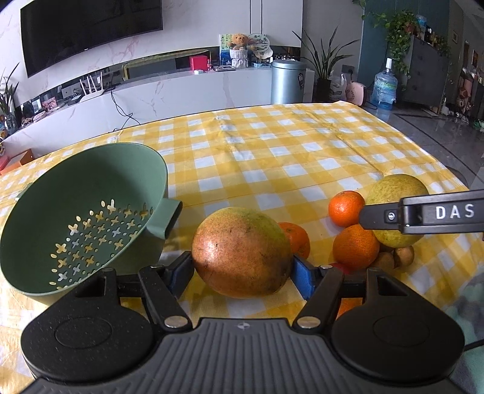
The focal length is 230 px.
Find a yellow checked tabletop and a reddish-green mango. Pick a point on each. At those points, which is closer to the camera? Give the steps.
Yellow checked tabletop: pixel (272, 145), depth: about 38.0 cm
Reddish-green mango: pixel (240, 252), depth: about 12.1 cm
Depths: 12.1 < 38.0
Closer: reddish-green mango
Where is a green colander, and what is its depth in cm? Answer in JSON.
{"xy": [82, 218], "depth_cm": 24.3}
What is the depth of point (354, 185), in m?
0.29
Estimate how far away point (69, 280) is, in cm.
18.2
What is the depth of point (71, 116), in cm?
124.2
